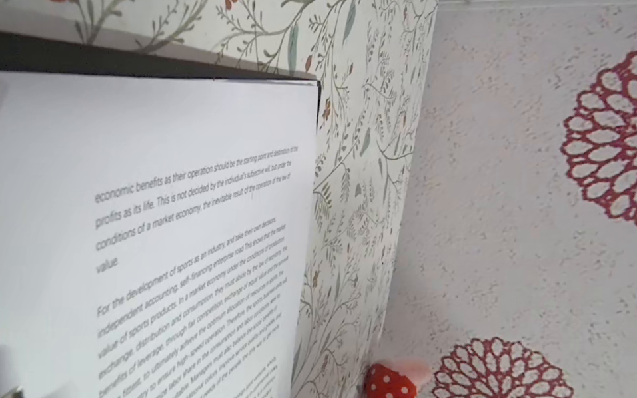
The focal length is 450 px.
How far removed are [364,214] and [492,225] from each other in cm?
31.4

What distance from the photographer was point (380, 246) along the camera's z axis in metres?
0.545

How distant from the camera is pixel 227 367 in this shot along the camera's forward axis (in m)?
0.206

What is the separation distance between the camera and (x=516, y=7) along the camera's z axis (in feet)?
2.234

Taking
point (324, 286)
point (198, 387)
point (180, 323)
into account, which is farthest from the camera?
point (324, 286)

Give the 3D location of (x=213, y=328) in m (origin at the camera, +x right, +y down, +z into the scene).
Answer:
(-0.046, 0.053, 0.187)

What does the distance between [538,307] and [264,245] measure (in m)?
0.565

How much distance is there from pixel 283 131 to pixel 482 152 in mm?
531

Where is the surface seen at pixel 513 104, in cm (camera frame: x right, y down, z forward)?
(24.6, -11.8, 68.5)

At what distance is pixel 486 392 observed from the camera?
0.704 m

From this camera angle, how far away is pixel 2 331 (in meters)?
0.087

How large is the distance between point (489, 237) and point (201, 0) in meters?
0.618

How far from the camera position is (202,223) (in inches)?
6.47

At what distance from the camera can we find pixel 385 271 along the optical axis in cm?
61.0

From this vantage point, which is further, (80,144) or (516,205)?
(516,205)

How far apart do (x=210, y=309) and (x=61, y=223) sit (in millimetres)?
93

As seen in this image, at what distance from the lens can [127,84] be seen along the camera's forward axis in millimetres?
116

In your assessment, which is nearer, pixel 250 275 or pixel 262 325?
pixel 250 275

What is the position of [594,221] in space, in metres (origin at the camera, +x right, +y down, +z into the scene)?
(0.328, 0.028, 0.663)

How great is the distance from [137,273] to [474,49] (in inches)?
25.93

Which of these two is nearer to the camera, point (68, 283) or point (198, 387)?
point (68, 283)

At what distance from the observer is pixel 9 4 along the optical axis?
0.279ft

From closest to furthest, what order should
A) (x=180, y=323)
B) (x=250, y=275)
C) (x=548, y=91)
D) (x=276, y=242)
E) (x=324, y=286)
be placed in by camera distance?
(x=180, y=323)
(x=250, y=275)
(x=276, y=242)
(x=324, y=286)
(x=548, y=91)
